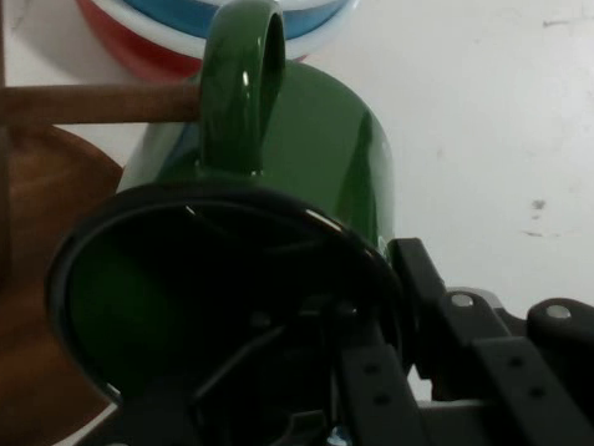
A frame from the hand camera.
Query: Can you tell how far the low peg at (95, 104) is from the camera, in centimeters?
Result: 15.8 centimetres
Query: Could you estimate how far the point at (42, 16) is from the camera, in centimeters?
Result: 32.8 centimetres
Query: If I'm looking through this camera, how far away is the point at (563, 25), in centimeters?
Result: 45.0 centimetres
